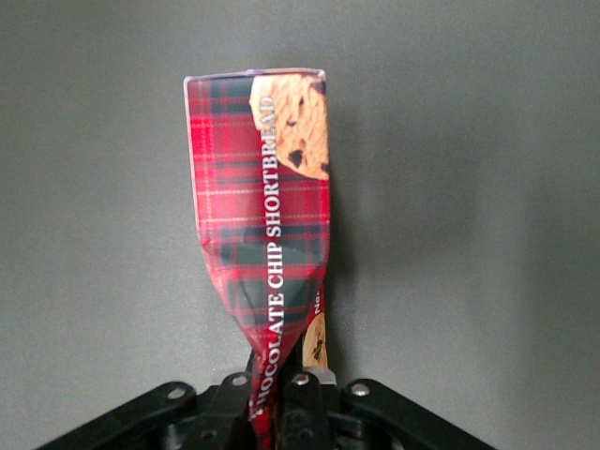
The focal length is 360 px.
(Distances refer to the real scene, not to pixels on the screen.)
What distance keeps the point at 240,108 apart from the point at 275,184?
22 mm

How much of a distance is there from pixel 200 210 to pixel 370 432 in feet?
0.258

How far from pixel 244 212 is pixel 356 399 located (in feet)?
0.204

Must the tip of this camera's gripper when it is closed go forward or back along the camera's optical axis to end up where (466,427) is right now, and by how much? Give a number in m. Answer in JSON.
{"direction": "forward", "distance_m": 0.036}

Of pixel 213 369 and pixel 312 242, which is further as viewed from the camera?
pixel 213 369

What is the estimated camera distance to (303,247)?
0.101 m

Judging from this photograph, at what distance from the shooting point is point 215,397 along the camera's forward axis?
0.351ft

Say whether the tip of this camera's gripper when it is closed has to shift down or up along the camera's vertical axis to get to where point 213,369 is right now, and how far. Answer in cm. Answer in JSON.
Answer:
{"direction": "down", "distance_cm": 2.6}

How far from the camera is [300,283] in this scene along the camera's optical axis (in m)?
0.101

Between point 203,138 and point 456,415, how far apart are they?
0.197 m

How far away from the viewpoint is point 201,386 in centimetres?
20.5

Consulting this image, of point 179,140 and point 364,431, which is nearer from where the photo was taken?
point 364,431

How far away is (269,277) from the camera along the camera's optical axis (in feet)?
0.331

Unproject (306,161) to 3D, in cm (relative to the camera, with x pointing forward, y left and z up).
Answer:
(9.8, -0.1, 1.8)

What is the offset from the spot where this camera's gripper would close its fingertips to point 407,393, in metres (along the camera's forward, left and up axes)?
(0.036, -0.070, -0.038)

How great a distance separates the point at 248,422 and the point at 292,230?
2.21 inches

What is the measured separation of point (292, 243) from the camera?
101 millimetres

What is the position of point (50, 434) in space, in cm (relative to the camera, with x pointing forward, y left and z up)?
(21.2, 14.7, -11.9)

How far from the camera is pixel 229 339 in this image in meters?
0.202

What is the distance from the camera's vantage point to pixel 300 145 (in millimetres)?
98

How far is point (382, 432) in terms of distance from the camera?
0.316 feet

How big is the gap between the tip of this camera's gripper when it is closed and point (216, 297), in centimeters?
5.4

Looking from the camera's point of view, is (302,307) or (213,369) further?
(213,369)

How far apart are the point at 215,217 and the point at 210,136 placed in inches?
0.86

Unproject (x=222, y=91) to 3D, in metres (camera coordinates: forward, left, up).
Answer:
(0.096, 0.021, 0.037)
